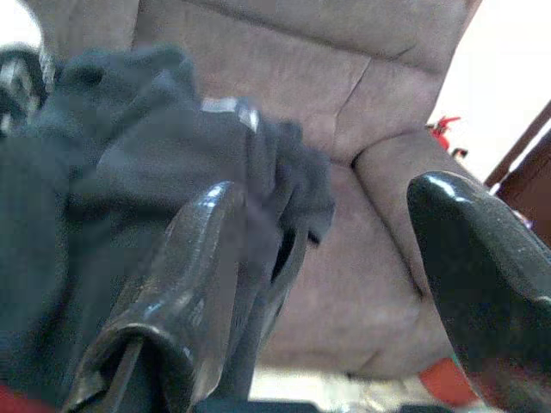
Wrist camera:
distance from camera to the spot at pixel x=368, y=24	93 centimeters
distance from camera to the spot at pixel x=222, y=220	7 centimeters
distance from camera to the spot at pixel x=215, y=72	89 centimeters
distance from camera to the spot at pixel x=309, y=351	77 centimeters
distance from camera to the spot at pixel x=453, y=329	8 centimeters
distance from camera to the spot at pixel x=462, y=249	7 centimeters
